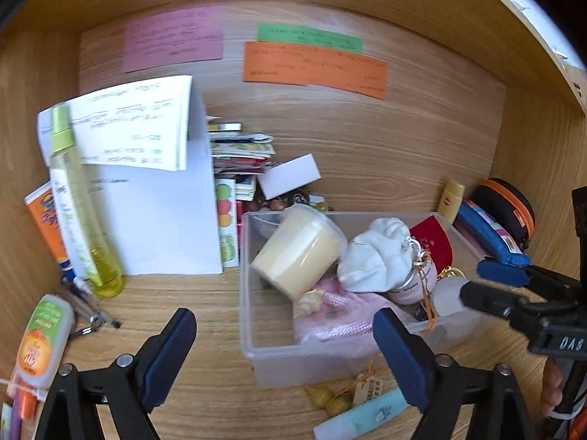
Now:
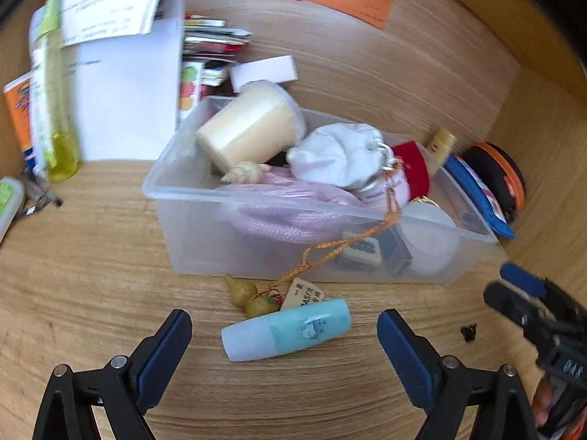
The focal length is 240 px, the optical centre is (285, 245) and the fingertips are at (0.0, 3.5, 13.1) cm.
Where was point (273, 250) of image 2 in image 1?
[344, 363]
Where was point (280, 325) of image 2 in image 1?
[359, 418]
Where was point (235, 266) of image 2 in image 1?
[311, 377]
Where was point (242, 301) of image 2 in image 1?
[323, 404]
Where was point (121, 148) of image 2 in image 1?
[166, 264]
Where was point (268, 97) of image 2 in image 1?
[310, 223]
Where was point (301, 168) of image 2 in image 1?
[350, 284]
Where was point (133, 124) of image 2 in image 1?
[176, 243]
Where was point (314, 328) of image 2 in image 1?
[383, 413]
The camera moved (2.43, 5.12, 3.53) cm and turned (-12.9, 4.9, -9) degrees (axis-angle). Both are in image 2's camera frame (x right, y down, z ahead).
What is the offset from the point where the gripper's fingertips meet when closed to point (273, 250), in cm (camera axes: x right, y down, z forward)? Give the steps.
Same point in image 1: (344, 363)
Lens distortion: too large to triangulate
Depth ≈ 13.9 cm
Right of the camera = (x - centre x) · depth / focal length = (273 - 285) · 13.9 / 240 = -0.7 cm
Down from the camera = (y - centre y) · depth / focal length = (250 - 245) · 13.9 / 240 = 0.3 cm
Offset = (right, down, depth) - fingertips = (-0.7, 0.3, 13.9) - (0.0, 3.5, 13.1) = (-0.7, -3.2, 0.8) cm
Would the fingertips close on that exact spot? no
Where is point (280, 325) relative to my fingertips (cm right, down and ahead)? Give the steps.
Same point in image 1: (359, 418)
Lens distortion: too large to triangulate
Depth ≈ 12.1 cm
Right of the camera ≈ -0.2 cm
Down from the camera ≈ 4.2 cm
Offset = (right, down, depth) - fingertips = (-0.2, 4.2, 12.1) - (0.0, 3.5, 13.1) = (-0.2, 0.7, -1.0) cm
Would the fingertips close on that exact spot? yes
